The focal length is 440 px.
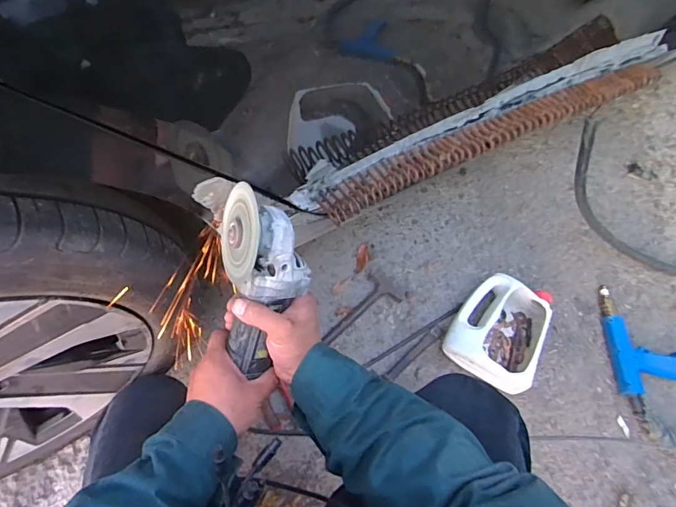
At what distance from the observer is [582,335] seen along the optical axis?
1.001m

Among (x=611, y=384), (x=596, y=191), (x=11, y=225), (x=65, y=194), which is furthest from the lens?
(x=596, y=191)

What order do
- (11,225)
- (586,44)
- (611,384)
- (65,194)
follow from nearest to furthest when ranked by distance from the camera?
1. (11,225)
2. (65,194)
3. (586,44)
4. (611,384)

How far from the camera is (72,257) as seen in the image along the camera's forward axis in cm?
41.5

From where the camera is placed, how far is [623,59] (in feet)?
2.520

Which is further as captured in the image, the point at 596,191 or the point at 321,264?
the point at 596,191

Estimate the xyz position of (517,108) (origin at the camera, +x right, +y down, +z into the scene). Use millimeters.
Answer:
(280, -227, 703)

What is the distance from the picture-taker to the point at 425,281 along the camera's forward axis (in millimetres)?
1028

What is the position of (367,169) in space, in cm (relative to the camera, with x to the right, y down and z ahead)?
(3.9, -11.5, 61.2)

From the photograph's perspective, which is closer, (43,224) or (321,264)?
(43,224)

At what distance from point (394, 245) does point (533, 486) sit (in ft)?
2.363

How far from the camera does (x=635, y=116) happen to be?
1324 millimetres

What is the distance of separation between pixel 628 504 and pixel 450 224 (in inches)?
26.04

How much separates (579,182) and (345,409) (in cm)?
78.9

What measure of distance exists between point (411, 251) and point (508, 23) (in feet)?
4.160

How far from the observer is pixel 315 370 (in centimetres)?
46.6

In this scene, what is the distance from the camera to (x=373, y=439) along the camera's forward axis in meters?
0.435

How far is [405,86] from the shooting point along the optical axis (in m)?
0.745

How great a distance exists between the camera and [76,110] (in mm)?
276

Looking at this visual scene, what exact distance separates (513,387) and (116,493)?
0.740 m

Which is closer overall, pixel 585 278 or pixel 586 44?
pixel 586 44

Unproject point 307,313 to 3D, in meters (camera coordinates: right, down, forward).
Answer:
(-0.034, 0.065, 0.485)

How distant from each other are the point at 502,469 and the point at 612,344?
2.373 feet
